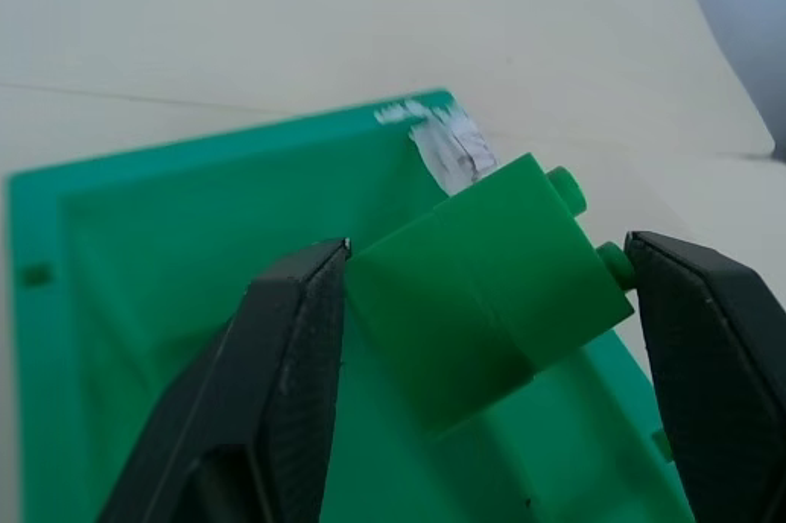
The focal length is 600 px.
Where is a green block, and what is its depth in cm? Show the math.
Position in the image: (485, 286)
Edge pixels: (386, 352), (582, 233)
Apparent span = sqrt((582 - 386)^2 + (352 - 233)^2) = 229 px
Real span ≈ 3.8 cm
Depth = focal length * real span / apparent span = 600 * 3.8 / 229 = 10.0 cm
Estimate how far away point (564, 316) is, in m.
0.10
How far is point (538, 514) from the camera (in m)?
0.19
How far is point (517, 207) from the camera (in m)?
0.10
